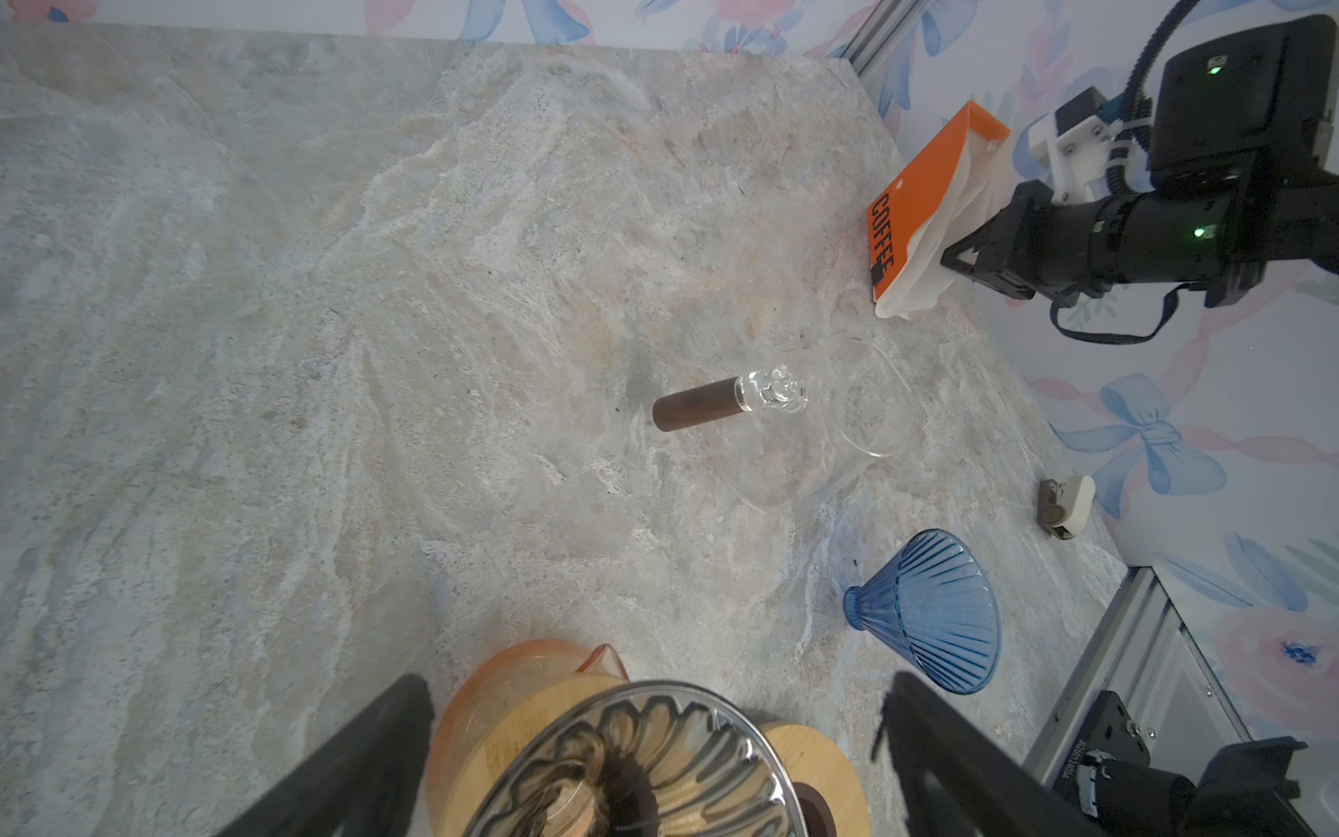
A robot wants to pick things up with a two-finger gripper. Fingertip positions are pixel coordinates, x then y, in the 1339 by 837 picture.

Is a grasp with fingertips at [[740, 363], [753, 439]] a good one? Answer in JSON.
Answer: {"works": true}

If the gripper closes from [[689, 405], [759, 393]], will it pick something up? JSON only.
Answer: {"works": false, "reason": "finger_hits_object"}

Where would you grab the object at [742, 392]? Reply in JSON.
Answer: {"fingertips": [[734, 367], [738, 435]]}

